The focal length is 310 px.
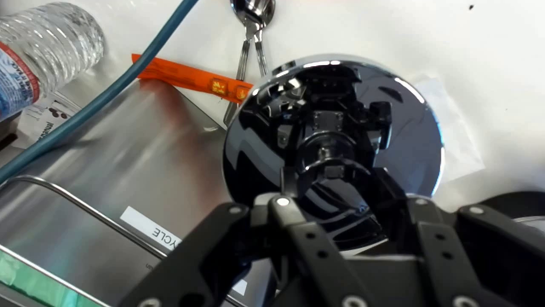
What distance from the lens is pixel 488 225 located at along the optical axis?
0.359ft

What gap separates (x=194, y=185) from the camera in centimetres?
29.4

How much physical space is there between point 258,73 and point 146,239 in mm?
181

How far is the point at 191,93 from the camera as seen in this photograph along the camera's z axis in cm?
34.2

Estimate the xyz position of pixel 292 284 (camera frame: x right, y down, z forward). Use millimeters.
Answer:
(5, 36, 86)

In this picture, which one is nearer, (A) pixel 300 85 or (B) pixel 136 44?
(A) pixel 300 85

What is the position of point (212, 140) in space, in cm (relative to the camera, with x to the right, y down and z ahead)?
(-6.8, -1.6, 34.3)

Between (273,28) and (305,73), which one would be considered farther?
(273,28)

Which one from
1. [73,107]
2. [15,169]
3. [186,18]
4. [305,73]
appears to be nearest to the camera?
[305,73]

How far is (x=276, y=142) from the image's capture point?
0.606 feet

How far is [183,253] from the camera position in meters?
0.095

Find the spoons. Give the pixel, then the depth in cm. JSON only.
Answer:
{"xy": [252, 21], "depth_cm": 26.9}

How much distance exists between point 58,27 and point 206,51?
0.127m

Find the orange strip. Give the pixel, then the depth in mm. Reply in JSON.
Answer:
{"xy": [193, 79], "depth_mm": 322}

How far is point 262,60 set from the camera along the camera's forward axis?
0.979 ft

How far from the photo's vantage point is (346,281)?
2.96 inches

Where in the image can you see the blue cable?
[104,98]

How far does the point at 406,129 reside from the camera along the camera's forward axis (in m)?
0.174

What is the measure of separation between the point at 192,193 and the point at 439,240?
0.230 metres

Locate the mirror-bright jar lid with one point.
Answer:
[332, 124]

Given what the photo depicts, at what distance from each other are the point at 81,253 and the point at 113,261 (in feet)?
0.069
